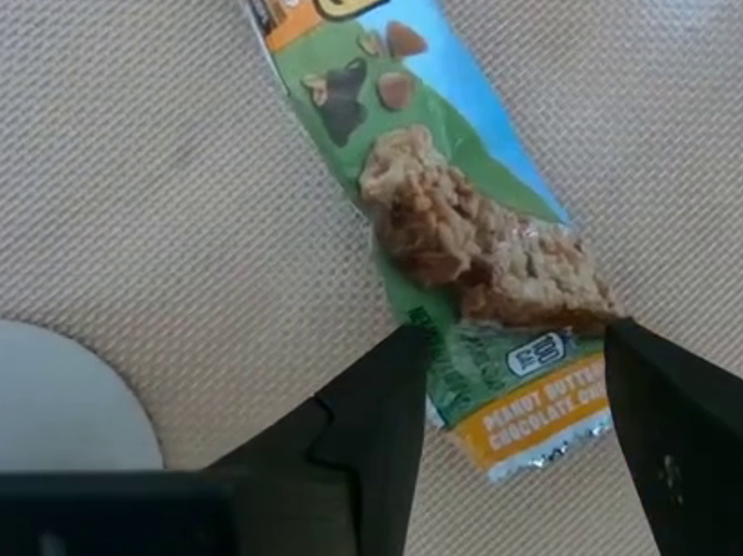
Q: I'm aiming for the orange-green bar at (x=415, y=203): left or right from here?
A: left
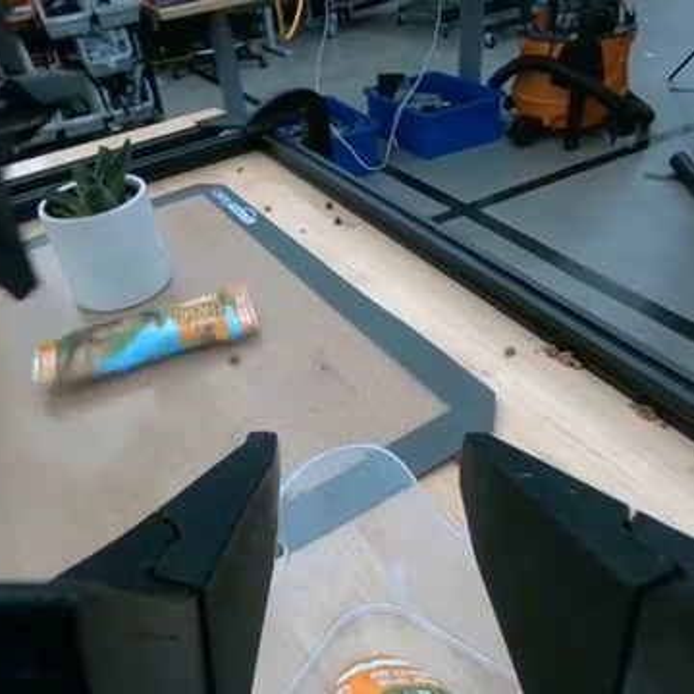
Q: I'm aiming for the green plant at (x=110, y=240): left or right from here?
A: left
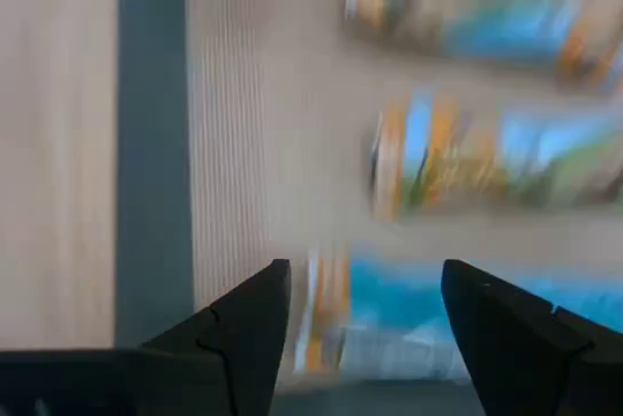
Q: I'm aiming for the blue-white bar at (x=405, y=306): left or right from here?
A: right
